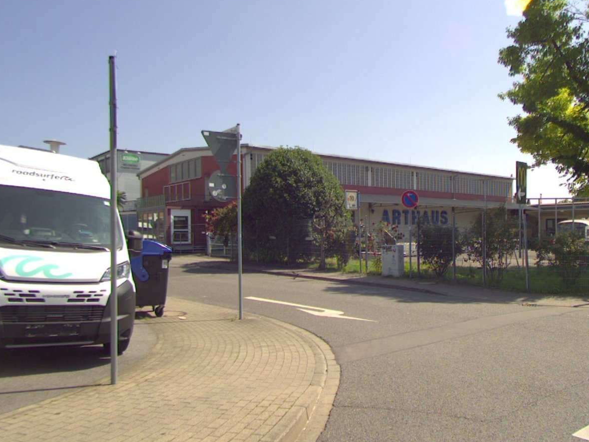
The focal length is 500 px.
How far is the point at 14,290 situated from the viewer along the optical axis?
5.30 metres

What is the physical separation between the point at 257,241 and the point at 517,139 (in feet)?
43.3

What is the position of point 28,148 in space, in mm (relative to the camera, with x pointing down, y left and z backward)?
(-995, 3798, -7413)

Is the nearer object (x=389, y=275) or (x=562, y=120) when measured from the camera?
(x=389, y=275)

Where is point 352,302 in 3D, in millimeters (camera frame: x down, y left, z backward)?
(1872, -1410, -11681)

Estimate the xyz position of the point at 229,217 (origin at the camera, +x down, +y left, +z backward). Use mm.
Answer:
(-164, 3281, -25678)

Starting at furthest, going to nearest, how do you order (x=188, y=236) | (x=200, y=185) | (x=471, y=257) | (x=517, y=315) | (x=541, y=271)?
(x=200, y=185), (x=188, y=236), (x=541, y=271), (x=471, y=257), (x=517, y=315)

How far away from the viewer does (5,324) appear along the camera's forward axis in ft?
17.1

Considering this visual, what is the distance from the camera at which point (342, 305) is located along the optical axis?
11279 millimetres

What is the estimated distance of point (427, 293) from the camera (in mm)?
13759

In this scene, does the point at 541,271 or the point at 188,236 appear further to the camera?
the point at 188,236

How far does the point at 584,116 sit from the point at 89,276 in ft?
68.7

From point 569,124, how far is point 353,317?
16.4 m

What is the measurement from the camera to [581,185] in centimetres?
2045

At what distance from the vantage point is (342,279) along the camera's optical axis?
17132 millimetres

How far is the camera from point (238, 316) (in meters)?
9.98

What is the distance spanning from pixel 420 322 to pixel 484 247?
6899 mm

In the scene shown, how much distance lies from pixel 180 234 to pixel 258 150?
36.2 feet

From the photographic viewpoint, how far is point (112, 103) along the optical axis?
16.5 ft

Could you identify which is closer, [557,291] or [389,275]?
[557,291]

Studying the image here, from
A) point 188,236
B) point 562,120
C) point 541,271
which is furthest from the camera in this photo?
point 188,236

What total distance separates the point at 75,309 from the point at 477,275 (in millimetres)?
15168

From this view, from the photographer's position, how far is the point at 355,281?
16607 millimetres
